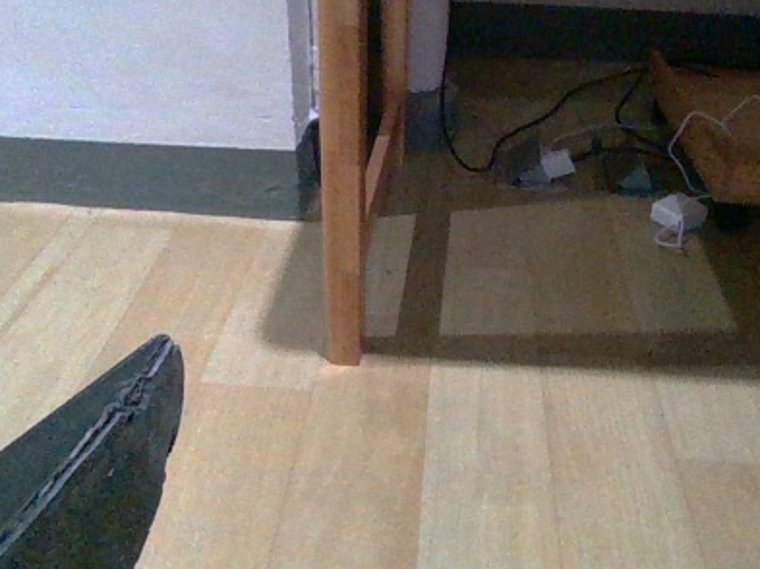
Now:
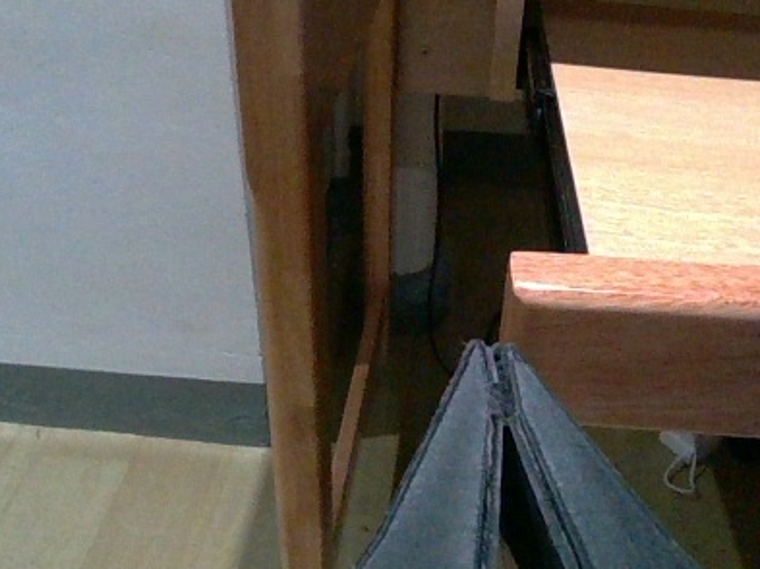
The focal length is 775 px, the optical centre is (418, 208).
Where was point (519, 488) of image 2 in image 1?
on the gripper
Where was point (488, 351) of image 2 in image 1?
on the gripper
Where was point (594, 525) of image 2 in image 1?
on the gripper
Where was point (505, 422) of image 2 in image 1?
on the gripper
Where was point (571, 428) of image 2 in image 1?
on the gripper
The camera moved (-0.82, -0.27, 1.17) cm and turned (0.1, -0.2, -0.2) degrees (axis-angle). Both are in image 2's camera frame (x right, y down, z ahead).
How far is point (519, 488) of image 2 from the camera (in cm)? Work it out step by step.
Match in image 1: it moves with the camera, so can't triangulate
Estimated depth: about 7.9 cm
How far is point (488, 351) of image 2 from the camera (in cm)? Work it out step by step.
Match in image 1: it moves with the camera, so can't triangulate
Estimated depth: about 9.7 cm
